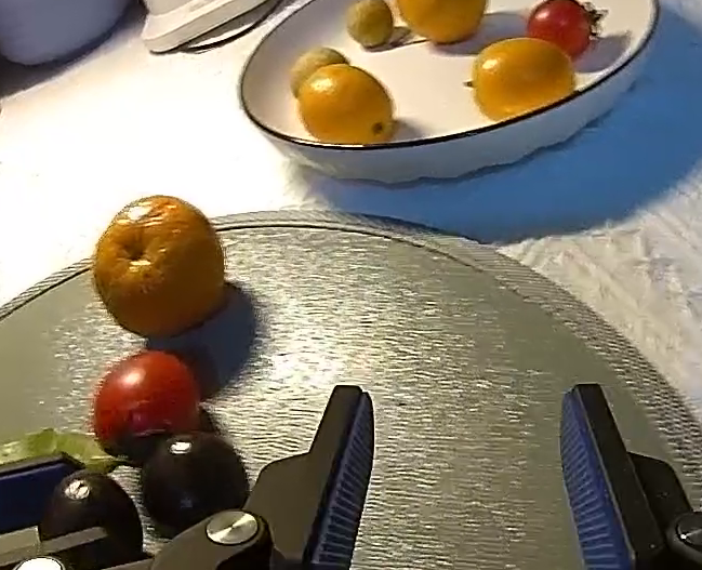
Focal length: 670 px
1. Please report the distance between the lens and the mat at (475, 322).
approximately 18.2 cm
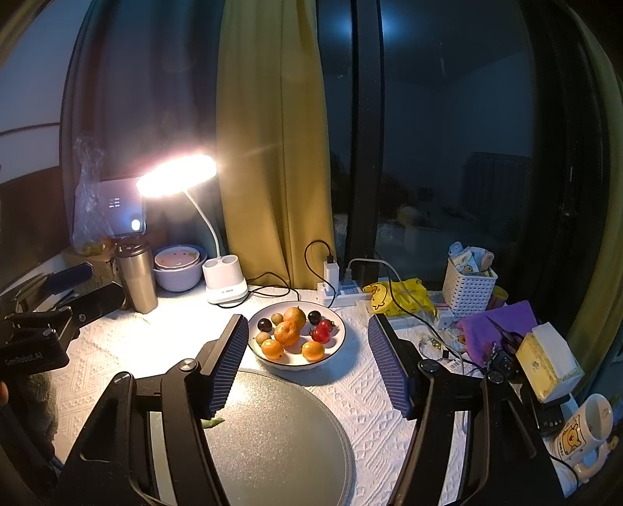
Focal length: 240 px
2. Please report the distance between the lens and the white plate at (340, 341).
approximately 38.3 cm
